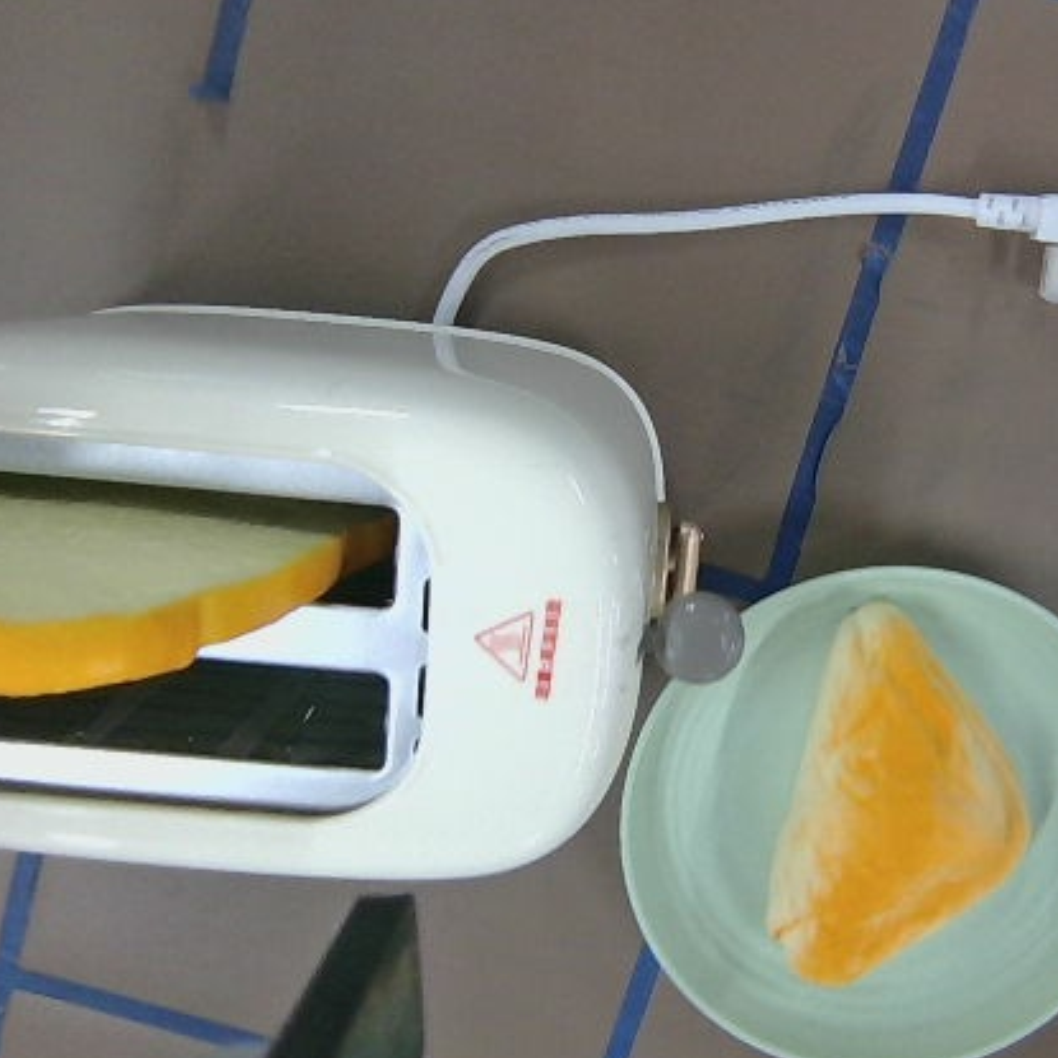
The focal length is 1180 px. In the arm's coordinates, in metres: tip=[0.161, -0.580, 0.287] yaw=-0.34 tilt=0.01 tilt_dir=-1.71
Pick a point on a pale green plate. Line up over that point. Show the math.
Pale green plate: at (987, 980)
Spot straight below the gripper: (730, 649)
Error right in the picture ≈ 0.104 m
Error up in the picture ≈ -0.167 m
Picture right, in the arm's axes = (cos(yaw), sin(yaw)) = (cos(-0.34), sin(-0.34)) = (0.943, -0.333)
Picture up, in the arm's axes = (-sin(yaw), cos(yaw)) = (0.333, 0.943)
Move = error right × picture right + error up × picture up = 0.104 × (0.943, -0.333) + (-0.167) × (0.333, 0.943) = (0.042, -0.192) m
New position = tip + move = (0.161, -0.580) + (0.042, -0.192) = (0.203, -0.772) m
Distance to move = √(0.042² + (-0.192)²) = 0.197 m
Already lined up (within 0.02 m)? 0.197 ≥ 0.02, so no
